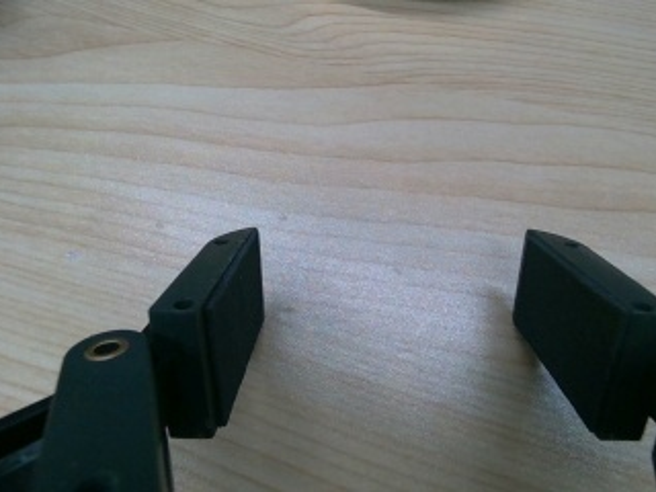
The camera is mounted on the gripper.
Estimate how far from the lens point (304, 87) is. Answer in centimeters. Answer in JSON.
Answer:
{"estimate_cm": 14.5}
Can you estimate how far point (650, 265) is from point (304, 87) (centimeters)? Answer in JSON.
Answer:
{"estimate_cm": 11.3}
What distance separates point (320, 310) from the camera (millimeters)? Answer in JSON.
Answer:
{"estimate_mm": 109}
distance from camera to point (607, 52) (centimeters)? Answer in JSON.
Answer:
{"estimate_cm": 14.8}
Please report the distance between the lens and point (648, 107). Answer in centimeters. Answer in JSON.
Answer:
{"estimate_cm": 13.6}
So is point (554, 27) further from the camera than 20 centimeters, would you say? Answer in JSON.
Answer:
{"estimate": false}
